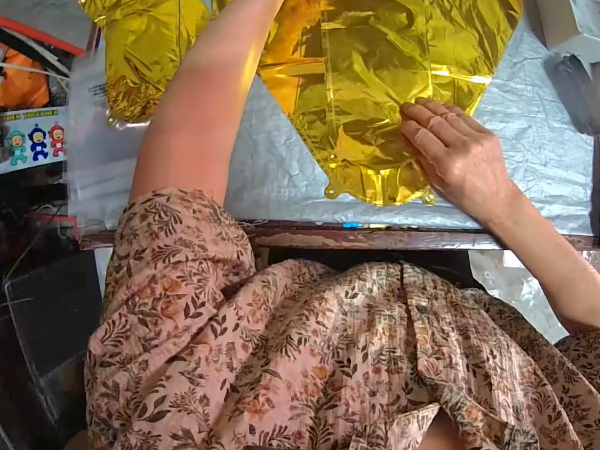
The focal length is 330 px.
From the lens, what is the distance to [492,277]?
0.991 metres

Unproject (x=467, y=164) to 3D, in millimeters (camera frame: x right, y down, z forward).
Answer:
(151, -58, 271)

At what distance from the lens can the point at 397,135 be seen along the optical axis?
0.346 m

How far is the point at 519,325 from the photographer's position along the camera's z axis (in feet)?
1.007

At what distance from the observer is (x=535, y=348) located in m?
0.265

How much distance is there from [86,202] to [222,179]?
0.264 meters

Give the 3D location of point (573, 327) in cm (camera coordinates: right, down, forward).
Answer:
(32.0, 11.6, 27.3)

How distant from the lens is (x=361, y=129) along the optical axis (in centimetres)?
35.4

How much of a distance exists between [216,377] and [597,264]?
3.678 feet

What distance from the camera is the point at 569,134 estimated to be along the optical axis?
0.312m

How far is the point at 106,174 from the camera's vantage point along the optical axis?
1.290 ft

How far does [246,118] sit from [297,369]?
0.287m

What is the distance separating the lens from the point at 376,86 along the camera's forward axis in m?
0.347

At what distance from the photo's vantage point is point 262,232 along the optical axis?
1.239 ft

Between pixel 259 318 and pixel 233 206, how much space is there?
0.181m

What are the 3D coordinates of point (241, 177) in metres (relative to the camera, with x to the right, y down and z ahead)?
(-0.069, -0.055, 0.380)

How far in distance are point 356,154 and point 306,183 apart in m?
0.063

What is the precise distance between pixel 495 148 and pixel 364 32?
0.662 feet
